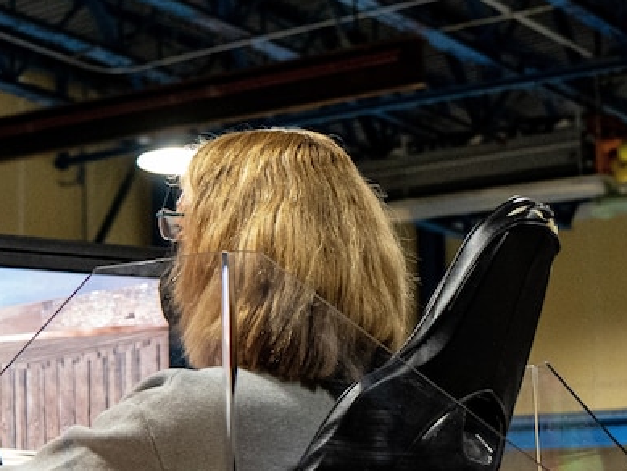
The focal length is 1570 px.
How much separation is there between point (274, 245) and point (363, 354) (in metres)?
0.23

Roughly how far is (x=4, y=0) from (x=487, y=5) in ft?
12.6

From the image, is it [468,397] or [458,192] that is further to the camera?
[458,192]

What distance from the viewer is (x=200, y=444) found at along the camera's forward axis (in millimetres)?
1603

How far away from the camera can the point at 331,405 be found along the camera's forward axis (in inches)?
69.5

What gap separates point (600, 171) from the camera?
41.0ft

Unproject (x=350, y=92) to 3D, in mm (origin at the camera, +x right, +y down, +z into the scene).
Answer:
(187, -737, 8300)

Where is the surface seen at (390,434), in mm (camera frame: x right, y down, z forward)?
(83, 215, 1704)

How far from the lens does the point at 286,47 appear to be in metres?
13.0

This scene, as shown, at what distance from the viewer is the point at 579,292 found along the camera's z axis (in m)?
17.0

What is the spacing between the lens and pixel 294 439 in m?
1.70

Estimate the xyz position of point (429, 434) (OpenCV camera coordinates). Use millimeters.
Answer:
(127, 219, 1737)

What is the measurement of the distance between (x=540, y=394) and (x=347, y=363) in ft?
1.11

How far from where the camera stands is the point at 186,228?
6.61 ft

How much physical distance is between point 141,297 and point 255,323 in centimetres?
13

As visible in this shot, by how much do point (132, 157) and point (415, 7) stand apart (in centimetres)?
361

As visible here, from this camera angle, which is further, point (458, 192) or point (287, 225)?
point (458, 192)

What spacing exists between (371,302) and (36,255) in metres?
1.40

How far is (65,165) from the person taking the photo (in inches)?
575

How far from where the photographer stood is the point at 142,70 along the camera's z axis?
12.5 m
